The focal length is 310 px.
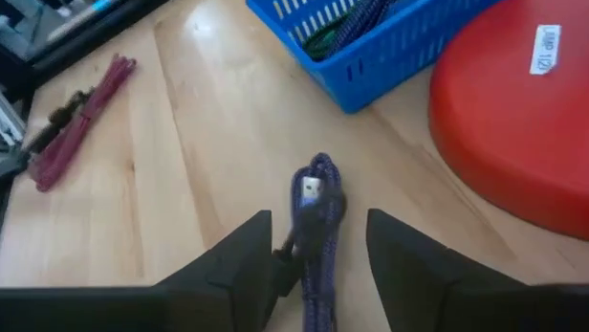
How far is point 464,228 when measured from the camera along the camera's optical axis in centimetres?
15.0

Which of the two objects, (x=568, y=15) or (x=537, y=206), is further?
(x=568, y=15)

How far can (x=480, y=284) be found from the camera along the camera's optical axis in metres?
0.06

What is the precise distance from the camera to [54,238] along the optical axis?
25.8cm

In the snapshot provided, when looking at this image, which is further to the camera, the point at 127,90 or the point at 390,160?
the point at 127,90

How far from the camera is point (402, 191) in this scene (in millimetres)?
171

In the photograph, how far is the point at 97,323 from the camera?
0.116ft

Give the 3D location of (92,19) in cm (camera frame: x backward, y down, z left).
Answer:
(-46.1, -21.9, 30.2)

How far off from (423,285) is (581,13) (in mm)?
179

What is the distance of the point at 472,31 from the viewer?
176mm

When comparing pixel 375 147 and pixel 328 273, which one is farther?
pixel 375 147

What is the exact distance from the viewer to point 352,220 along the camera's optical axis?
173mm

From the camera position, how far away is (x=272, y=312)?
0.16 metres

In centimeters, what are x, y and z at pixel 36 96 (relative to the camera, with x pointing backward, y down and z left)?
(-43.8, -10.0, 36.7)

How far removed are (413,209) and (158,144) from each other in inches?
8.56

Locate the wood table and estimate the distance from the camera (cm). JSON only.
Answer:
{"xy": [200, 147], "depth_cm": 25.0}

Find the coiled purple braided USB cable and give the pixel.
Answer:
(316, 220)

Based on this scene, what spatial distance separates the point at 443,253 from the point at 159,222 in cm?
20.2

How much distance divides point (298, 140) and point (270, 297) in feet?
0.35
